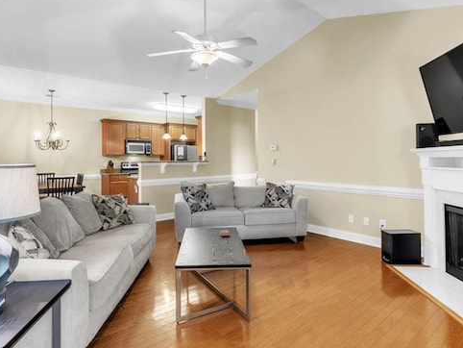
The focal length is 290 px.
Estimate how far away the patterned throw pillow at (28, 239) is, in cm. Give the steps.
Endpoints: (12, 224), (42, 258)
Real size ≈ 32.0 cm
Apparent size = √((42 - 12)² + (258 - 224)²) = 45 px
Depth = focal length · real size / apparent size = 290 · 32.0 / 45 = 206.2 cm
